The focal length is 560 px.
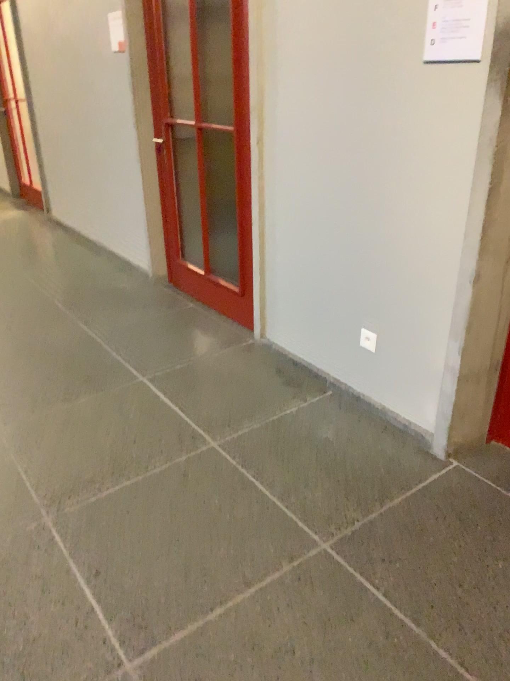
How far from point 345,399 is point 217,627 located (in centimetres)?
127

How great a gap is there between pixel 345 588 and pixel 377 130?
5.17 ft

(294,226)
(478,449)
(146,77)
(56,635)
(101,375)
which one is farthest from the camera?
(146,77)

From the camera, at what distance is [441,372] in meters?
2.10

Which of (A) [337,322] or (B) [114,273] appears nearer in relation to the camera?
(A) [337,322]

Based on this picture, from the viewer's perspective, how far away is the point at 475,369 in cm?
205

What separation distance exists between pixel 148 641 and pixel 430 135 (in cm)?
179

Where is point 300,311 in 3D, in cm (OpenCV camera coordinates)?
(23, -11, 277)

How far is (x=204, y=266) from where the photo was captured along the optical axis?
3949 millimetres

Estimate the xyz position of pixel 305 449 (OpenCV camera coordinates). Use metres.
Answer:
(0.21, 0.48, 2.30)

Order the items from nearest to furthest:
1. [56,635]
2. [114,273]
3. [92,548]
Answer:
[56,635] → [92,548] → [114,273]

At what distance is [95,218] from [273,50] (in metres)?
2.79

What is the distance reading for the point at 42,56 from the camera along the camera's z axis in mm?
4770

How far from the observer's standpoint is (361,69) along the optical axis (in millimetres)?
2066

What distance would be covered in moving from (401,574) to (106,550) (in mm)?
937

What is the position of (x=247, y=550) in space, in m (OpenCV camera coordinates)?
(-0.02, 0.71, 1.83)

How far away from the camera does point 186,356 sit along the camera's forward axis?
9.97ft

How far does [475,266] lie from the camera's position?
1.89m

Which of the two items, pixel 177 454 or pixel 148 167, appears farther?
pixel 148 167

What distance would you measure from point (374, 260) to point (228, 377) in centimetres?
98

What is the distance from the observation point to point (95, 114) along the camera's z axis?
13.8ft

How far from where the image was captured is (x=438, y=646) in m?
1.51
